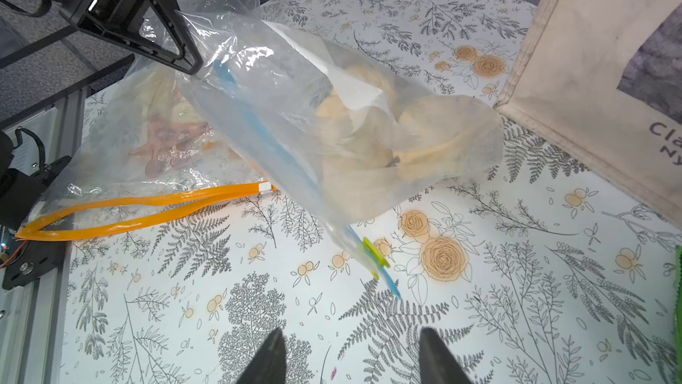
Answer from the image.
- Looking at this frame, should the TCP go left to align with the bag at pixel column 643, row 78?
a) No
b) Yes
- a
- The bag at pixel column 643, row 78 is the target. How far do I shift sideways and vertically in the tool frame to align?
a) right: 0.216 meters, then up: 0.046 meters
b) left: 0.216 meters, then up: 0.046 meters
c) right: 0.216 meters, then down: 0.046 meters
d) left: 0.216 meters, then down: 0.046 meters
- a
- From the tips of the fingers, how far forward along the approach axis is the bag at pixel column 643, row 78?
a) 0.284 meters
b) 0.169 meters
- b
